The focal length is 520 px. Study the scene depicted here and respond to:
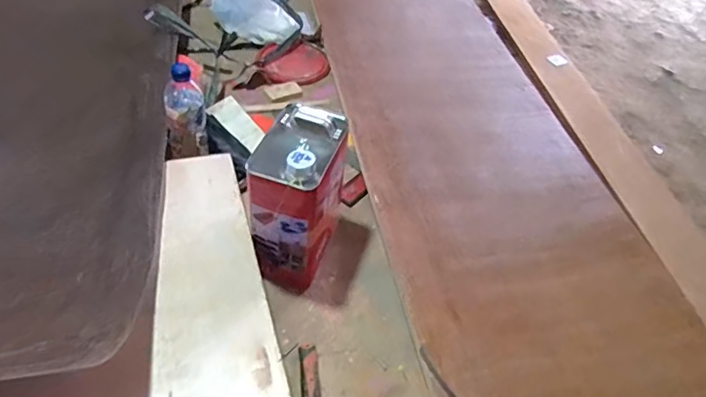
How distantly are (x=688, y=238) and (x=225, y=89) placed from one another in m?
1.82

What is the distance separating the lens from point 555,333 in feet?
2.71

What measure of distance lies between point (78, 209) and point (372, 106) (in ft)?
2.18

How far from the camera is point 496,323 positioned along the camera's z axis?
2.701 feet

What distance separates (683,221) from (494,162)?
1.40 metres

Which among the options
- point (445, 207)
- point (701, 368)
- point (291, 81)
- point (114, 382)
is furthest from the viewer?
point (291, 81)

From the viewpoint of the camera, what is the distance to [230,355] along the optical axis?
68.0 centimetres

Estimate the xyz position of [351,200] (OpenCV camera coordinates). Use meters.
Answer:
(-0.004, 0.004, 1.003)

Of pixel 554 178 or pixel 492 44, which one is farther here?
pixel 492 44

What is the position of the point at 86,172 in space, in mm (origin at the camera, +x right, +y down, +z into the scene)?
(-411, -39, 807)

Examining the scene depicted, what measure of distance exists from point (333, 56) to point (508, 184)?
57.4 centimetres

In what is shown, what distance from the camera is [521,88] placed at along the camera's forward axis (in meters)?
1.31

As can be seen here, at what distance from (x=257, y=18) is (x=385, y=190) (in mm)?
655

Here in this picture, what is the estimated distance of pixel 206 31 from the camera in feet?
4.93

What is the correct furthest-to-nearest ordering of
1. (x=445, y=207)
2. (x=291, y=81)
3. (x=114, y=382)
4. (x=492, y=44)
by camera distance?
1. (x=492, y=44)
2. (x=291, y=81)
3. (x=445, y=207)
4. (x=114, y=382)

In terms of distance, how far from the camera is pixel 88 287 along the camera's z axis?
66.1 cm

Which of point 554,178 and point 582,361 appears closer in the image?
point 582,361

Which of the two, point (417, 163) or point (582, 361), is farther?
point (417, 163)

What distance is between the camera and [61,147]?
82.5cm

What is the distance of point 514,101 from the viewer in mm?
1267

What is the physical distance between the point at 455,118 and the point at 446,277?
464 millimetres

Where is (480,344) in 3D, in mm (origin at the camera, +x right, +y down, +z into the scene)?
(193, 220, 792)

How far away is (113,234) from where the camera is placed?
2.437ft
